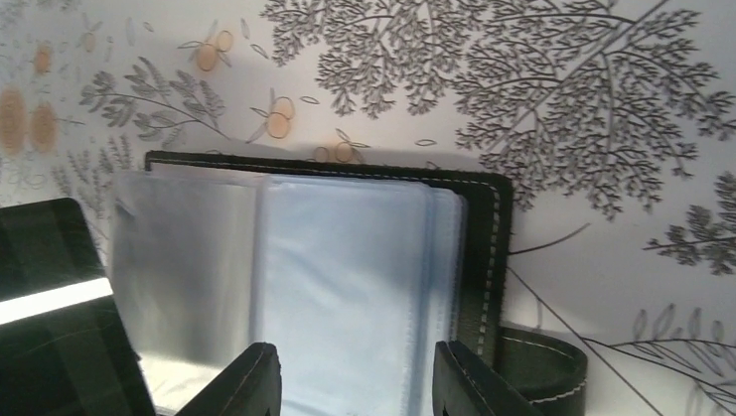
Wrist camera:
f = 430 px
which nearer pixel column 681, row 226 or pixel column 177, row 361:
pixel column 681, row 226
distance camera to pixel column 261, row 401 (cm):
8.0
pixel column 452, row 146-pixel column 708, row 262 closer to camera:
pixel column 708, row 262
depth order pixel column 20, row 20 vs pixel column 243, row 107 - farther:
pixel column 20, row 20
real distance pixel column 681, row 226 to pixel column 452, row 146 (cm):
5.8
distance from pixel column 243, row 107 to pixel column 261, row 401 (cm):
11.4
